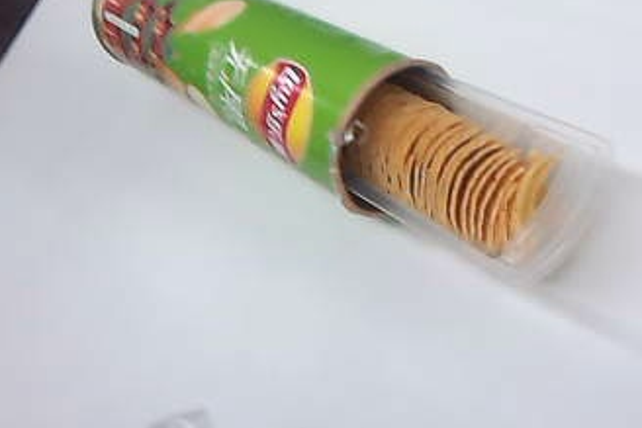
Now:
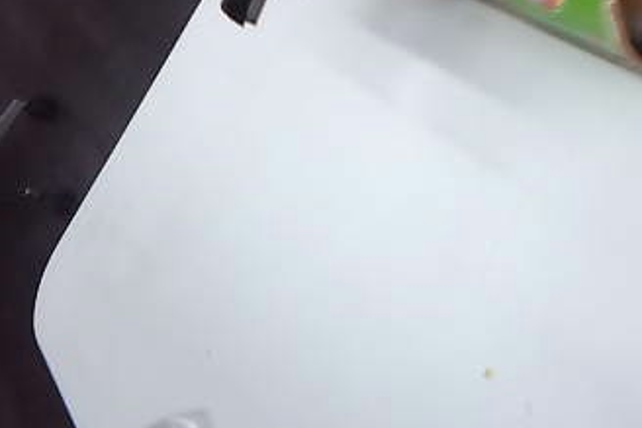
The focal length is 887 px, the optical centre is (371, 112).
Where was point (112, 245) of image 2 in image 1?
out of view
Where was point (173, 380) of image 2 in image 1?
out of view
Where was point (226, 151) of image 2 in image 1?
[0, 264]
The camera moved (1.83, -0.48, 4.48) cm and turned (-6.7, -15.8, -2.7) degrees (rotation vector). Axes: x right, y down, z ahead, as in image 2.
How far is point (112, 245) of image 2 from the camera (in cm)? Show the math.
In image 1: out of view, so can't triangulate
Depth by eye ≈ 56.8 cm
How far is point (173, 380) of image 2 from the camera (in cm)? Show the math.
In image 1: out of view, so can't triangulate
Depth by eye ≈ 46.8 cm
